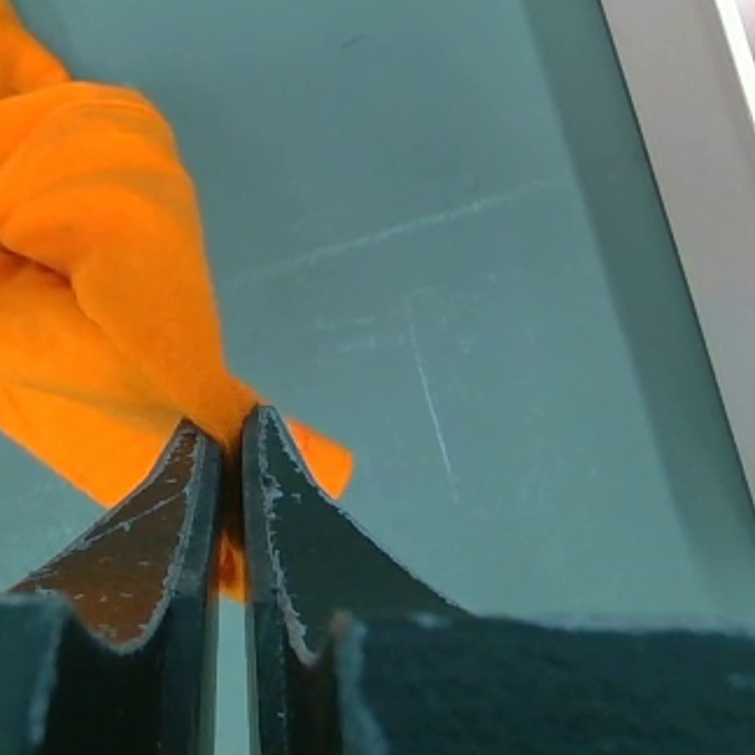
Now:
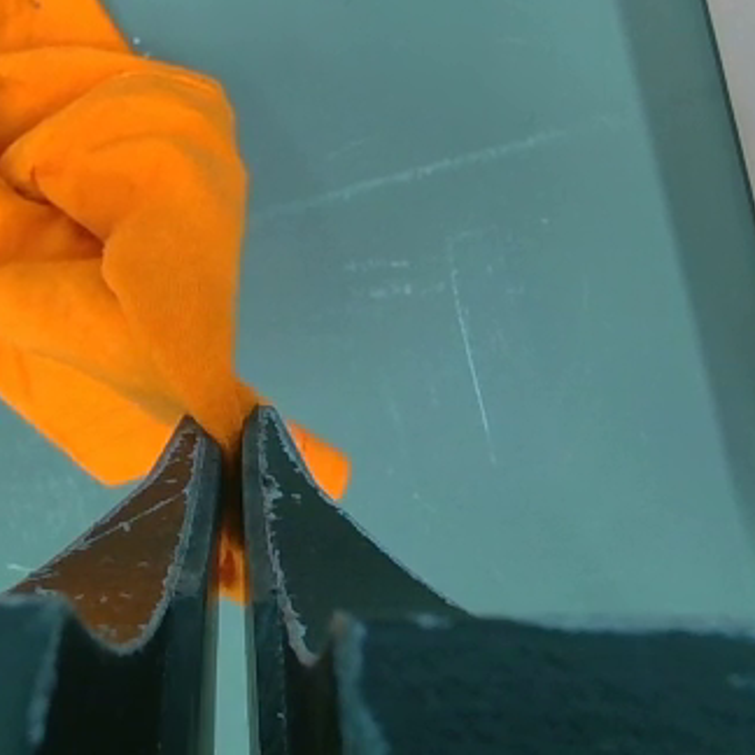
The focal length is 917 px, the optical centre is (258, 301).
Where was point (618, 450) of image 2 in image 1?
[570, 484]
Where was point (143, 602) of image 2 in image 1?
on the gripper
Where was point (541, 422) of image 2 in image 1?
[498, 460]
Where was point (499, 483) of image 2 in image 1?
[463, 518]
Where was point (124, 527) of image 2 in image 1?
on the gripper
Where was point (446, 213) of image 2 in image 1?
[403, 273]
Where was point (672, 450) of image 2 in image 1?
[619, 482]
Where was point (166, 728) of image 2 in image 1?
on the gripper
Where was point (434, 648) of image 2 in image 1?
on the gripper
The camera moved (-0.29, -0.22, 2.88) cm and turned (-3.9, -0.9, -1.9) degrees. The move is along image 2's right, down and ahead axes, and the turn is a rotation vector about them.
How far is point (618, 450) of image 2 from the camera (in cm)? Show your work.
In image 1: (570, 484)
Lens distortion: small
Corrected for the turn = (570, 484) rotated by (3.9, 0.9, 1.9) degrees = (577, 431)
Disparity in x = 577 − 618 = -41 px
Pixels from centre = 577 − 258 = 319 px
Depth = (focal length × move right − pixels from centre × move ahead) ÷ disparity = (917 × (-0.29) − 319 × 2.88) ÷ (-41) = (-265.93 − 918.72) ÷ (-41) = -1184.65 ÷ (-41) = 28.9 cm
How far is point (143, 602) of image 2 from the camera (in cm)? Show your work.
In image 1: it moves with the camera, so can't triangulate
Depth by eye ≈ 7.5 cm
